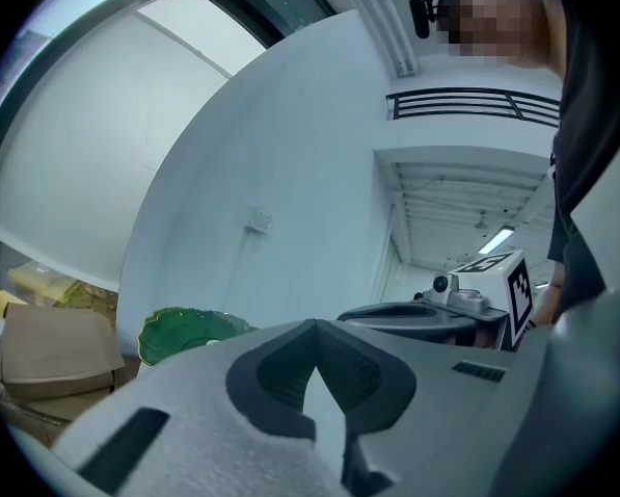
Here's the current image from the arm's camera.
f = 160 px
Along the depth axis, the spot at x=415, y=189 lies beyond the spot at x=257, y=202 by 52.2 inches.
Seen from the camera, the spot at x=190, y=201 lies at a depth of 15.6 inches.
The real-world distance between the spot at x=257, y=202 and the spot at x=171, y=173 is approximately 12.2 inches.
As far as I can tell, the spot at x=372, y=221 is 62.7 inches from the camera.
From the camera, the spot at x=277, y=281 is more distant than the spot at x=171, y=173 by 15.9 inches.
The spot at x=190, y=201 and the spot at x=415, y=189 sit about 98.5 inches from each other.
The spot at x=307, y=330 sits 3.7 inches from the camera.
